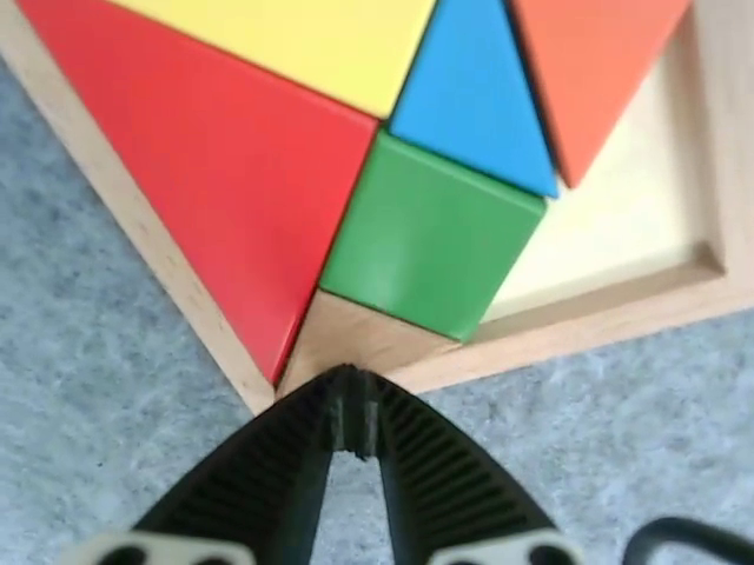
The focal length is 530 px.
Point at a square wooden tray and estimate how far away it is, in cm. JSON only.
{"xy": [640, 252], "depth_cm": 11.2}
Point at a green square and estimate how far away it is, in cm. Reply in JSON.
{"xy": [432, 234], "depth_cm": 10.5}
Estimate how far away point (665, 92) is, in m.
0.096
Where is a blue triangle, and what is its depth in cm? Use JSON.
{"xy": [464, 108], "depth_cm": 9.2}
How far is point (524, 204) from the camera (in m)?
0.100
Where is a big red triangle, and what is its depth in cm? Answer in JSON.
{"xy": [244, 159], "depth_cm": 10.0}
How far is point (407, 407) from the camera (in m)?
0.109
